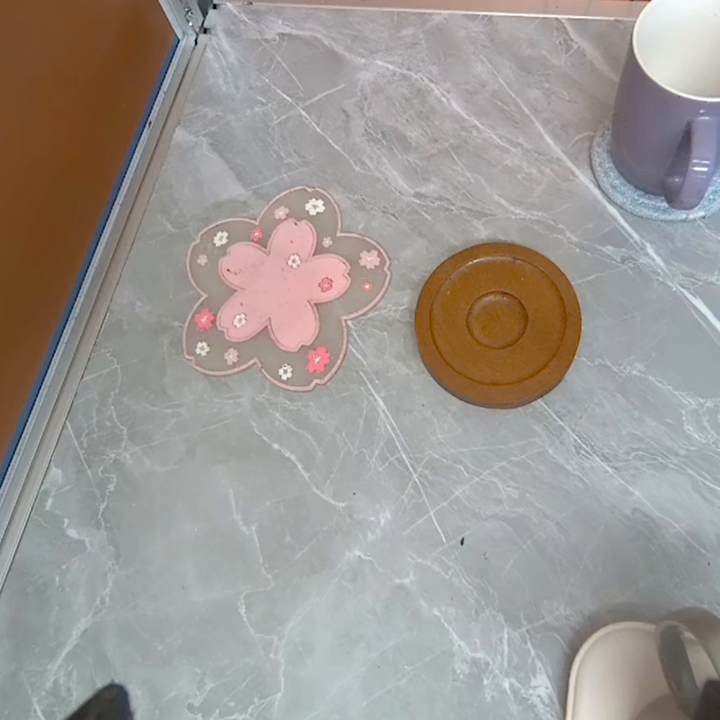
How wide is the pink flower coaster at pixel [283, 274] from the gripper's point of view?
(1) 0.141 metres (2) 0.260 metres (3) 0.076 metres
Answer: 1
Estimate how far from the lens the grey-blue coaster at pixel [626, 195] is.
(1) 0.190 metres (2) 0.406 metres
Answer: 2
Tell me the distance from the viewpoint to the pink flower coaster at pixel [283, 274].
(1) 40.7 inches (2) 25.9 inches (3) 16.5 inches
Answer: 3
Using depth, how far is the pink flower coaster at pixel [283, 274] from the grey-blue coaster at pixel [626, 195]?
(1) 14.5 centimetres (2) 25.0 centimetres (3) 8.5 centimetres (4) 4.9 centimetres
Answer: 2
